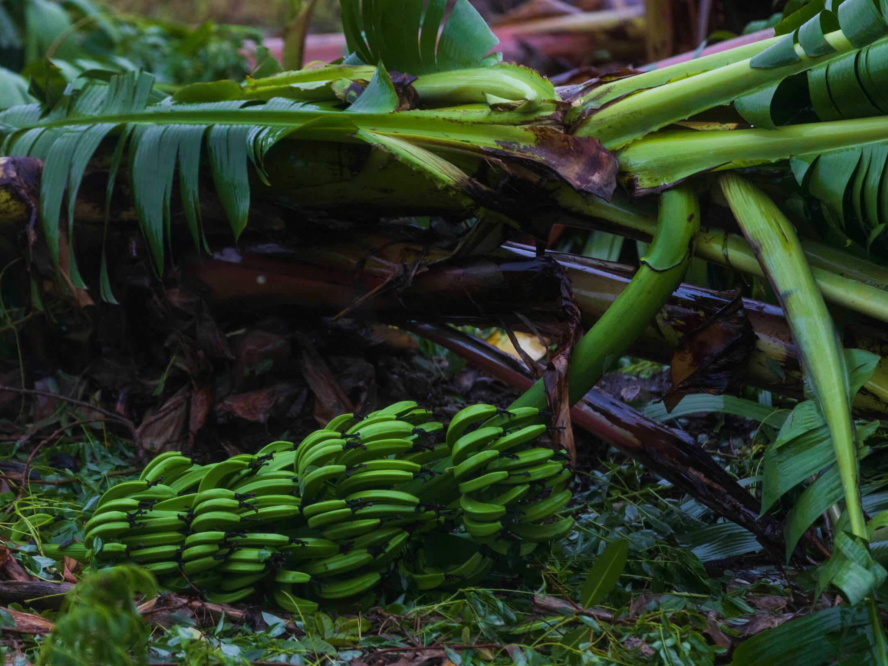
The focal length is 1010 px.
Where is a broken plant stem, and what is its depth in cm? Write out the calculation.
Pixel: (803, 324)
Opposite edges: (733, 172), (865, 536)
Size in pixels = √((865 − 733)² + (536 − 172)²) = 387 px
True size ≈ 62.0 cm
Distance = focal length × true size ÷ size in pixels = 1010 × 62.0 ÷ 387 = 161.8 cm
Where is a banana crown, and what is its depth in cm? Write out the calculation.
Pixel: (341, 507)
Opposite edges: (84, 540), (569, 473)
Size in pixels = √((569 − 84)² + (540 − 473)²) = 490 px
True size ≈ 78.6 cm
Distance = focal length × true size ÷ size in pixels = 1010 × 78.6 ÷ 490 = 162.0 cm
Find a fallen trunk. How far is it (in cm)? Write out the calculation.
Pixel: (632, 438)
Opposite edges: (417, 324), (780, 526)
Size in pixels = √((780 − 417)² + (526 − 324)²) = 415 px
True size ≈ 77.6 cm
Distance = focal length × true size ÷ size in pixels = 1010 × 77.6 ÷ 415 = 188.9 cm
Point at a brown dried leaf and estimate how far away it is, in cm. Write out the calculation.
Pixel: (713, 355)
Opposite edges: (669, 409), (745, 311)
Size in pixels = √((745 − 669)² + (409 − 311)²) = 124 px
True size ≈ 22.2 cm
Distance = focal length × true size ÷ size in pixels = 1010 × 22.2 ÷ 124 = 180.8 cm
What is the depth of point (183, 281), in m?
2.285
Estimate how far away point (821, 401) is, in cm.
154.1
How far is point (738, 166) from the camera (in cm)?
173.5
